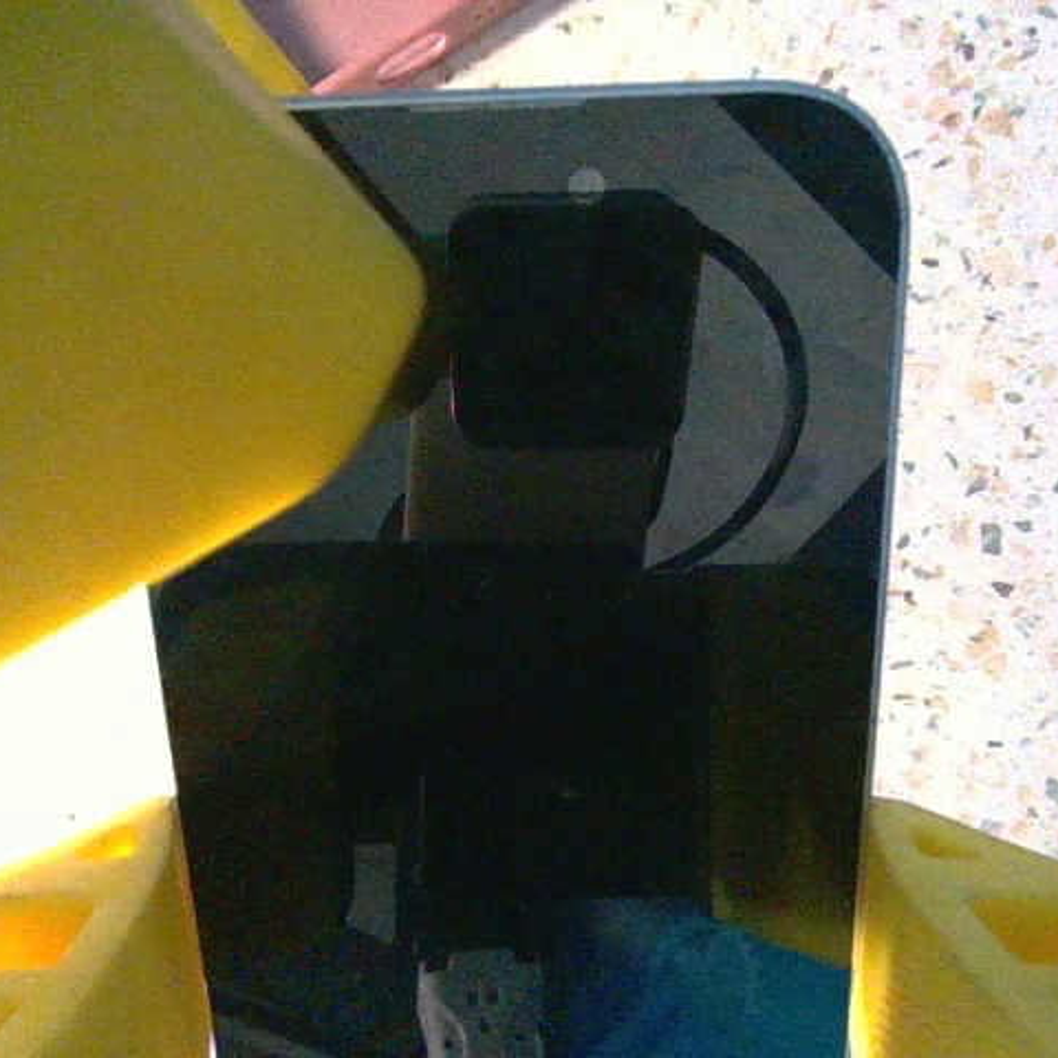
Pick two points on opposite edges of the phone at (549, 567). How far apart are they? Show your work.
Physical size ≈ 6.1 cm
Endpoints: (234, 546), (880, 591)
Apparent size = √((880 − 234)² + (591 − 546)²) = 648 px
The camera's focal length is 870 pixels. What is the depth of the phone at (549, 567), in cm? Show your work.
Distance = focal length × physical size / apparent size = 870 × 6.1 / 648 = 8.2 cm
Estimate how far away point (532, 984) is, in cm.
9.0
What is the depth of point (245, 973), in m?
0.09
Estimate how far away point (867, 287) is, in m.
0.07
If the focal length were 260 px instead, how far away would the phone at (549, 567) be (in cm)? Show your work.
Distance = focal length × physical size / apparent size = 260 × 6.1 / 648 = 2.4 cm
